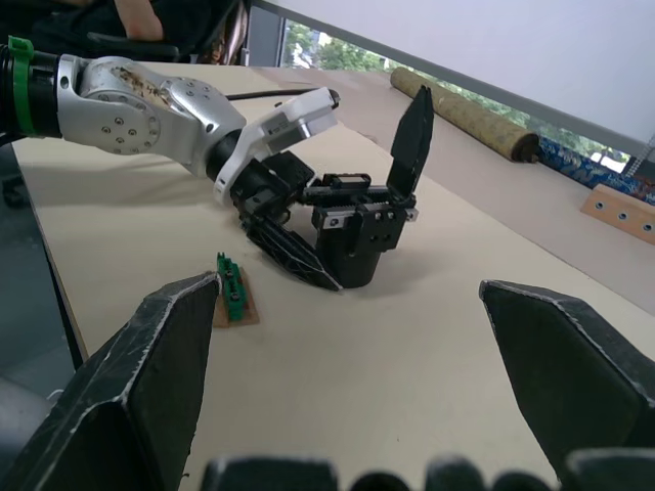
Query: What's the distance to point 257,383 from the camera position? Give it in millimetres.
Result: About 202 millimetres
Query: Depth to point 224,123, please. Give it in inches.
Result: About 11.5 inches
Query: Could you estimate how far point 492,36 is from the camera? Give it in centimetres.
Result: About 79.4 centimetres
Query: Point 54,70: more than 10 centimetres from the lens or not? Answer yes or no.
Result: Yes
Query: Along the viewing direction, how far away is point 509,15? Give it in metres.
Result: About 0.769 metres
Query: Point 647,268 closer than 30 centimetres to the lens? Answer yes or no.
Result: No
